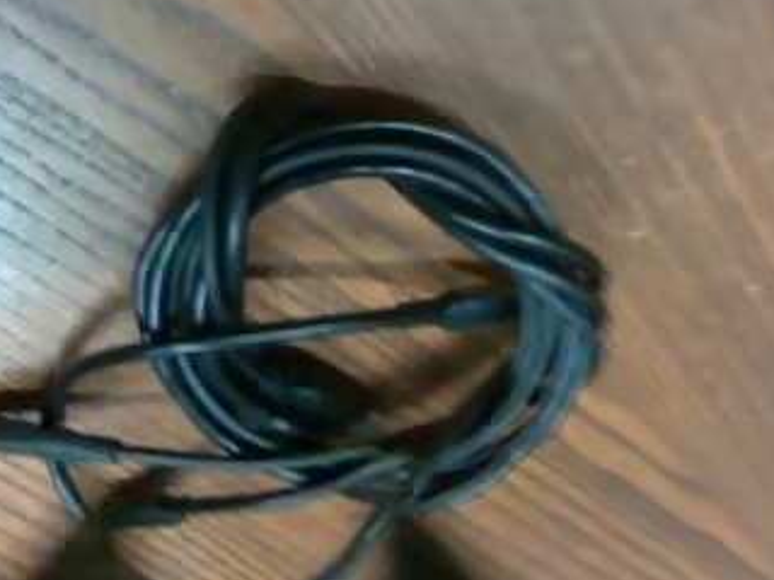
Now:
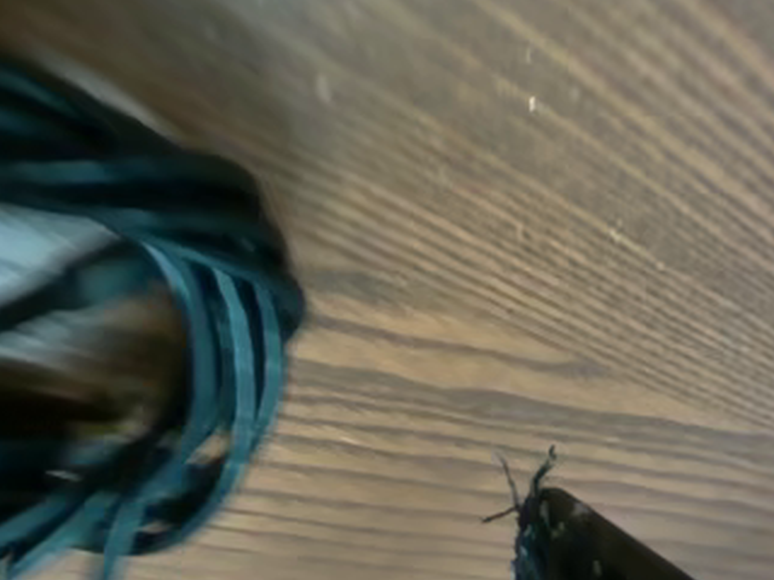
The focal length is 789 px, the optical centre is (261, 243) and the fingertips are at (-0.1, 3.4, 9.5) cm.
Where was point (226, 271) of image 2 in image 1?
[578, 326]
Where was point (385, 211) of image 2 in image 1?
[627, 327]
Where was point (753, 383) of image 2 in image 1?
out of view
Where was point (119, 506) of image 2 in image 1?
[416, 463]
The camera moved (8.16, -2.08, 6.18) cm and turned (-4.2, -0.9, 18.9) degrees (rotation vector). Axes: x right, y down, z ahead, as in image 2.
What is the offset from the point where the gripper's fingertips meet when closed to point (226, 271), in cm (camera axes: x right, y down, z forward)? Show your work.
Same point in image 1: (578, 326)
Lens distortion: small
Corrected for the turn = (578, 326) rotated by (4.2, 0.9, -18.9) degrees = (593, 160)
Disparity in x = 593 - 226 = 367 px
Pixels from centre = 593 - 261 = 332 px
Depth = (focal length · move right - pixels from centre · move ahead) / disparity = (789 · 8.16 - 332 · 6.18) / 367 = (6438.24 - 2051.76) / 367 = 4386.48 / 367 = 12.0 cm
Right of the camera = (x - centre x) · depth / focal length = (226 - 261) · 12.0 / 789 = -0.5 cm
Down from the camera = (y - centre y) · depth / focal length = (271 - 243) · 12.0 / 789 = 0.4 cm
From the fingertips = (right, down, depth) - fingertips = (-0.5, 0.4, 12.0) - (-0.1, 3.4, 9.5) = (-0.4, -3.0, 2.5) cm
Would the fingertips close on that exact spot? no
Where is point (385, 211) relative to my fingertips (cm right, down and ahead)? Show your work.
Same point in image 1: (627, 327)
Lens distortion: small
Corrected for the turn = (627, 327) rotated by (4.2, 0.9, -18.9) degrees = (640, 144)
Disparity in x = 640 - 385 = 255 px
Pixels from centre = 640 - 261 = 379 px
Depth = (focal length · move right - pixels from centre · move ahead) / disparity = (789 · 8.16 - 379 · 6.18) / 255 = (6438.24 - 2342.22) / 255 = 4096.02 / 255 = 16.1 cm
Right of the camera = (x - centre x) · depth / focal length = (385 - 261) · 16.1 / 789 = 2.5 cm
Down from the camera = (y - centre y) · depth / focal length = (211 - 243) · 16.1 / 789 = -0.7 cm
From the fingertips = (right, down, depth) - fingertips = (2.5, -0.7, 16.1) - (-0.1, 3.4, 9.5) = (2.6, -4.1, 6.6) cm
Would the fingertips close on that exact spot? no
